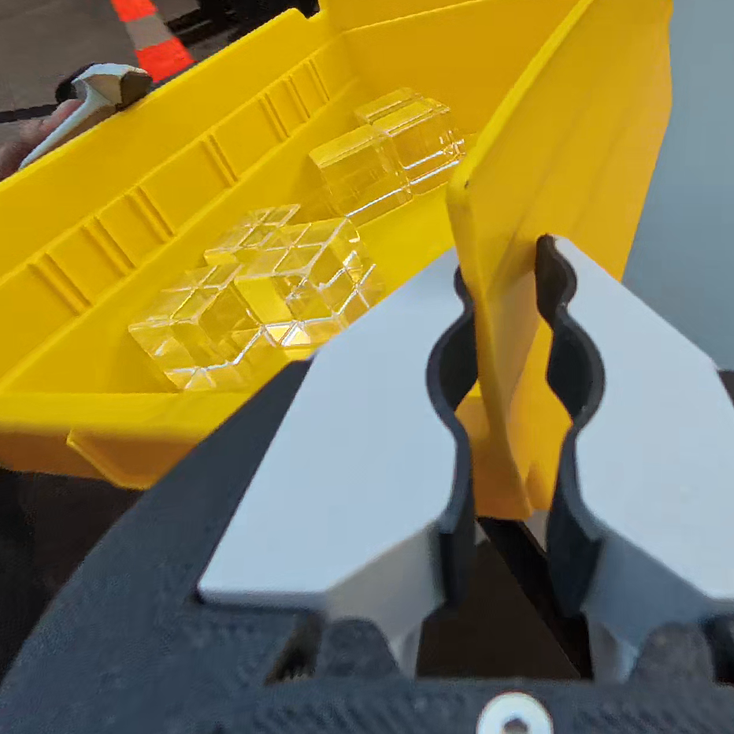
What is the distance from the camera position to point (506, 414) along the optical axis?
0.133 m

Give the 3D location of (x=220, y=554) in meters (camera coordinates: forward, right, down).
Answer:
(0.076, -0.014, 0.019)

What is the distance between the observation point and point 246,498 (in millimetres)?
81

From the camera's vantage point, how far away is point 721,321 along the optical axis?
366 millimetres

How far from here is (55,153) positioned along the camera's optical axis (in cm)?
26.4

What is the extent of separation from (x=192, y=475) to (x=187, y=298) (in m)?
0.190

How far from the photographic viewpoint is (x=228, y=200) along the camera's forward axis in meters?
0.306

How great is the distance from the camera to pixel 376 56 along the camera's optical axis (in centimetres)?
35.5

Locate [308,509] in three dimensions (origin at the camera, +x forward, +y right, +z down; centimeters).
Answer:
(7.8, -0.5, 1.5)

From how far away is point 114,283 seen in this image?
0.275 metres

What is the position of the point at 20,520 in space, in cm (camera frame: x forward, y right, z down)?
(34.4, -14.8, 6.5)

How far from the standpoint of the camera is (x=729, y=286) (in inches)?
14.85

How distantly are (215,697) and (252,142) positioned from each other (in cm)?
29.5

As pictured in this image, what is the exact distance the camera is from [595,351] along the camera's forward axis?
0.301ft
